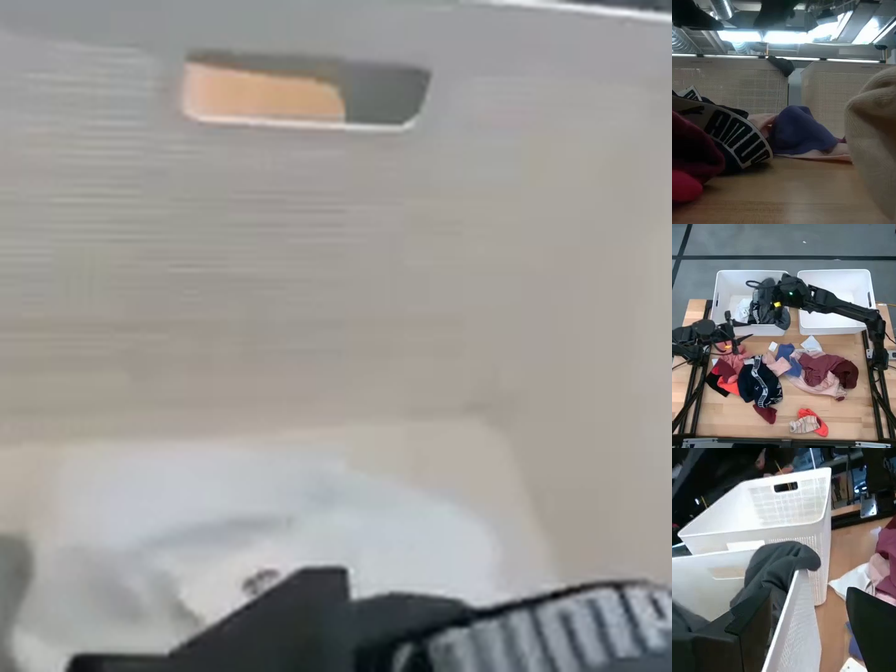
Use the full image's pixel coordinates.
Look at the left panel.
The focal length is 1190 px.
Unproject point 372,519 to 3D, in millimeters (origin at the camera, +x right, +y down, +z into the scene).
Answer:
(14, 66, 427)

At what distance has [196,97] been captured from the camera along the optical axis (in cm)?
40.4

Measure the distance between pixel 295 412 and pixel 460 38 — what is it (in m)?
0.176

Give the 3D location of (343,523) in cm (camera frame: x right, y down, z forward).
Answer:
(0.4, 6.6, 42.0)

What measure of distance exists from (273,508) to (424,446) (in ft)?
0.382

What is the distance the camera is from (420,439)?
51.3 cm

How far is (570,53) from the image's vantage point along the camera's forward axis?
1.333 ft

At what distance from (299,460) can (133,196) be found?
0.107 m

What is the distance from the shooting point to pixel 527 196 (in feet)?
1.455

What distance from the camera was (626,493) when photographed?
0.453 m

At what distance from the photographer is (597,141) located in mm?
431

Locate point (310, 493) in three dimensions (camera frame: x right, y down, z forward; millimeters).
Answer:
(-8, 56, 424)

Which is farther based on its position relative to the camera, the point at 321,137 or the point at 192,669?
the point at 321,137

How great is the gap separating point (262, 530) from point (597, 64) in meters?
0.196

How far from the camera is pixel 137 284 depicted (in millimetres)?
434

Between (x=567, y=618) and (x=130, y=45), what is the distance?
210 mm

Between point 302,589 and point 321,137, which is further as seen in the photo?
point 321,137

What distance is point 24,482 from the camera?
459 millimetres

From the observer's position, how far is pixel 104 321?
1.451 ft

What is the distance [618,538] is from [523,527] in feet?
0.167
